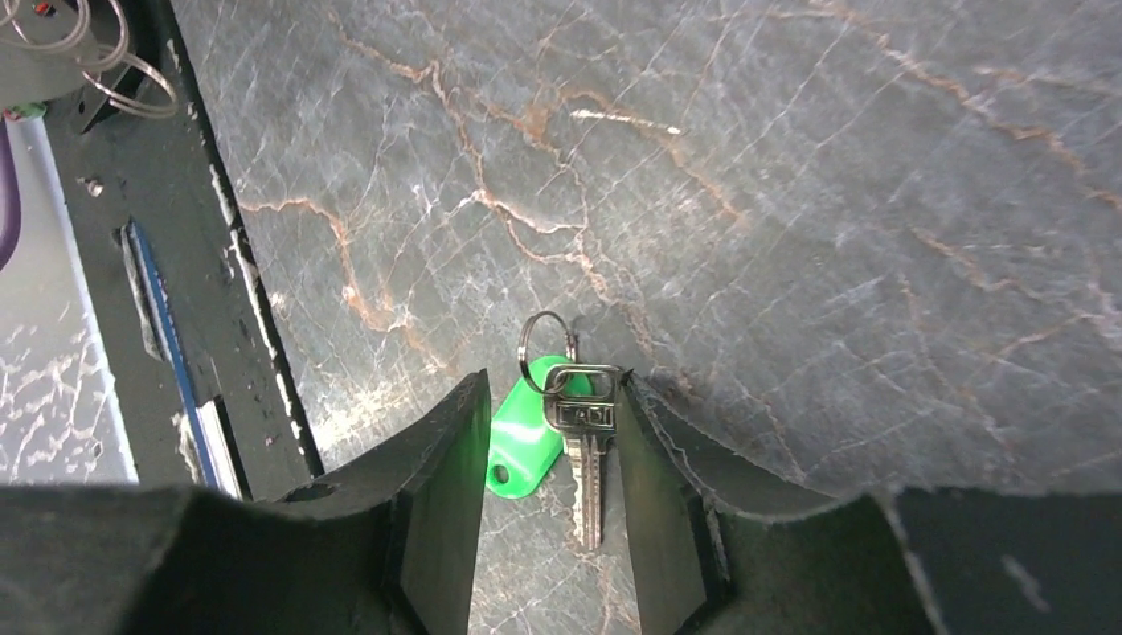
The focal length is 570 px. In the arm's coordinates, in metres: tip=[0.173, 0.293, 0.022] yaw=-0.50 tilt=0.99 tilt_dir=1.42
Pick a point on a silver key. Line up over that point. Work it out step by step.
Silver key: pixel (578, 413)
Going straight down, the gripper lands at: (565, 381)
Error right in the image ≈ 0.003 m
Error up in the image ≈ -0.009 m
Image right, in the arm's axes = (cos(yaw), sin(yaw)) = (cos(-0.50), sin(-0.50)) = (0.878, -0.479)
Image up, in the arm's axes = (-sin(yaw), cos(yaw)) = (0.479, 0.878)
Move = error right × image right + error up × image up = 0.003 × (0.878, -0.479) + (-0.009) × (0.479, 0.878) = (-0.002, -0.009) m
New position = tip + move = (0.173, 0.293) + (-0.002, -0.009) = (0.171, 0.284) m
Distance to move = √((-0.002)² + (-0.009)²) = 0.009 m
Lined up already (within 0.02 m)? 0.009 < 0.02, so yes
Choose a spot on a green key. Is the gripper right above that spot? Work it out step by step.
Green key: pixel (527, 443)
Going straight down, the gripper lands at: (565, 381)
Error right in the image ≈ -0.013 m
Error up in the image ≈ -0.018 m
Image right, in the arm's axes = (cos(yaw), sin(yaw)) = (cos(-0.50), sin(-0.50)) = (0.878, -0.479)
Image up, in the arm's axes = (-sin(yaw), cos(yaw)) = (0.479, 0.878)
Move = error right × image right + error up × image up = -0.013 × (0.878, -0.479) + (-0.018) × (0.479, 0.878) = (-0.020, -0.010) m
New position = tip + move = (0.173, 0.293) + (-0.020, -0.010) = (0.153, 0.283) m
Distance to move = √((-0.020)² + (-0.010)²) = 0.022 m
Lined up (within 0.02 m)? 0.022 ≥ 0.02, so no
